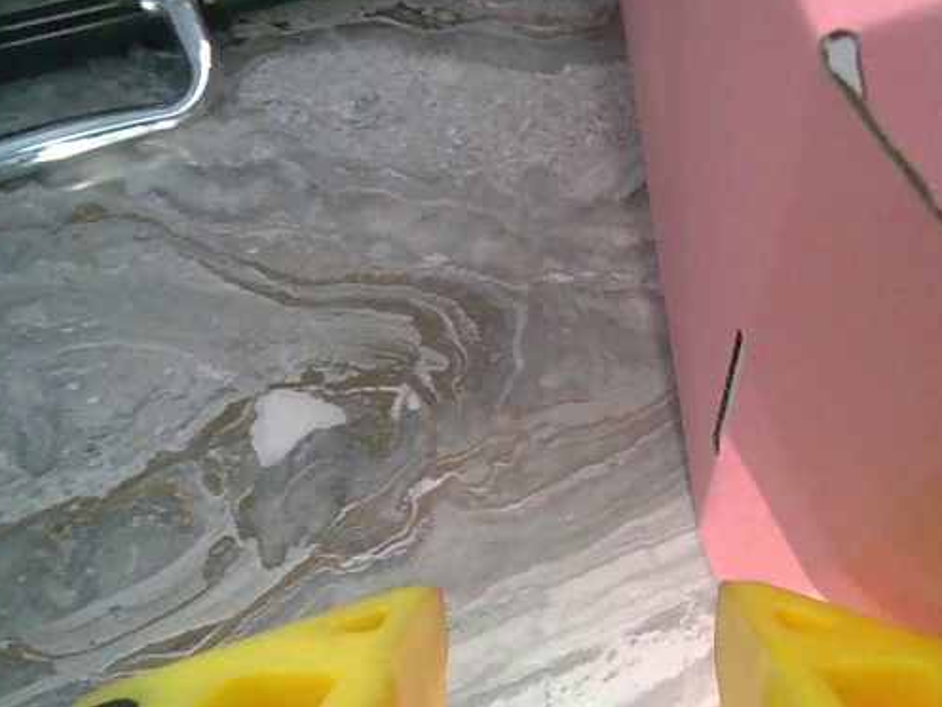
Does the right half of the photo contain less or more of the metal handle at (16,154) than the left half? Answer: Less
From the middle of the image, which direction, left or right, should a sideways sweep go so that it reaches the border having never met the metal handle at (16,154)? Answer: Right
